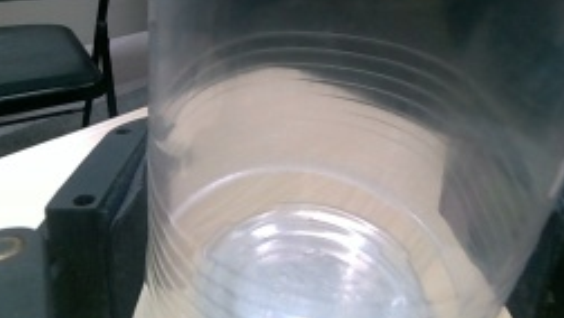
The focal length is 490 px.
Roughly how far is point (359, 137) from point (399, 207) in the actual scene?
Approx. 0.5 inches
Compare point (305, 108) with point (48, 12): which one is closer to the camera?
Point (305, 108)
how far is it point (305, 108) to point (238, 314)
Approx. 1.3 inches
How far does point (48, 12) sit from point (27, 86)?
Approx. 20.7 inches
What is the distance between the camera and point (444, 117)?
Approx. 2.3 inches
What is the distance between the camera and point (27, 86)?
Approx. 38.1 inches
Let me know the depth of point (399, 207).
Approx. 2.6 inches
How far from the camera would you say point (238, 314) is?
Approx. 2.9 inches
